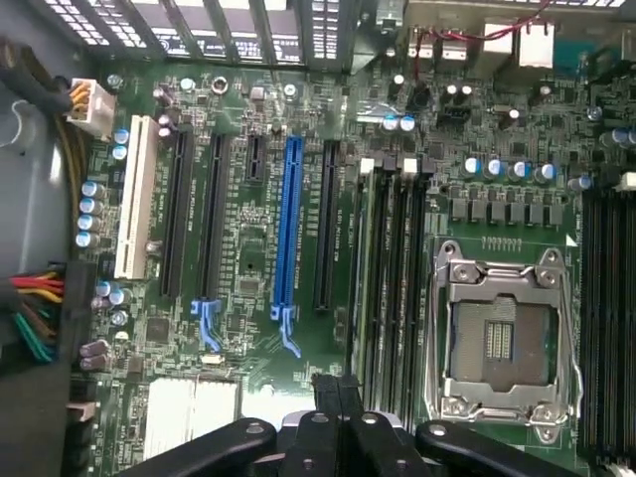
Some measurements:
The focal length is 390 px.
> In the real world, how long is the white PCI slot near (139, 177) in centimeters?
8.5
